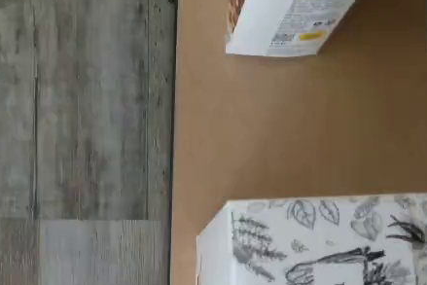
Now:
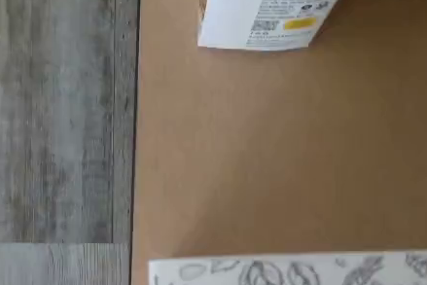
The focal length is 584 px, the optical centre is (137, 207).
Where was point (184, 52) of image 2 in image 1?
[214, 58]
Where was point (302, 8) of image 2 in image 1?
[314, 24]
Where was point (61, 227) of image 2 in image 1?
[103, 206]
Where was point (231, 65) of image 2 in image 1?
[253, 69]
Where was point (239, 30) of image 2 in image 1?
[262, 41]
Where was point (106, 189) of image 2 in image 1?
[141, 174]
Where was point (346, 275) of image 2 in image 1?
[356, 208]
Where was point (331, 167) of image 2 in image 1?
[335, 153]
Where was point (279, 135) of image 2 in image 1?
[293, 127]
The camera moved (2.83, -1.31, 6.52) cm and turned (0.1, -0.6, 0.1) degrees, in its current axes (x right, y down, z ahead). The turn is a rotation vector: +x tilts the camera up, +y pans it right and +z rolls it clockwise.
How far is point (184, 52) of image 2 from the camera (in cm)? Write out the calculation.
Same point in image 1: (214, 58)
Lens distortion: small
Corrected for the turn = (214, 58) rotated by (-0.1, 0.6, -0.1) degrees = (220, 59)
Disparity in x = 220 - 184 = 36 px
Pixels from centre = 220 - 137 = 83 px
Depth = (focal length * move right - pixels from centre * move ahead) / disparity = (584 * 2.83 - 83 * 6.52) / 36 = (1652.72 - 541.16) / 36 = 1111.56 / 36 = 30.9 cm
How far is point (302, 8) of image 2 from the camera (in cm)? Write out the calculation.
Same point in image 1: (314, 24)
Lens distortion: small
Corrected for the turn = (314, 24) rotated by (-0.1, 0.6, -0.1) degrees = (320, 24)
Disparity in x = 320 - 302 = 18 px
Pixels from centre = 320 - 137 = 183 px
Depth = (focal length * move right - pixels from centre * move ahead) / disparity = (584 * 2.83 - 183 * 6.52) / 18 = (1652.72 - 1193.16) / 18 = 459.56 / 18 = 25.5 cm
